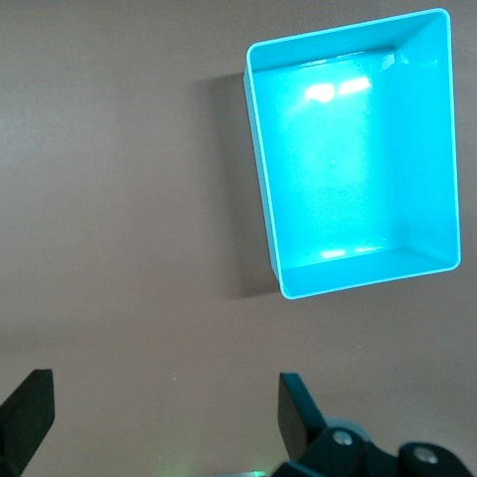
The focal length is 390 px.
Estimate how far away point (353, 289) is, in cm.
62.1
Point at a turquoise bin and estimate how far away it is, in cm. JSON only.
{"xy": [352, 149], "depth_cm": 57.7}
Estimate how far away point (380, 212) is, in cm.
59.6
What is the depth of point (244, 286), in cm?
61.6
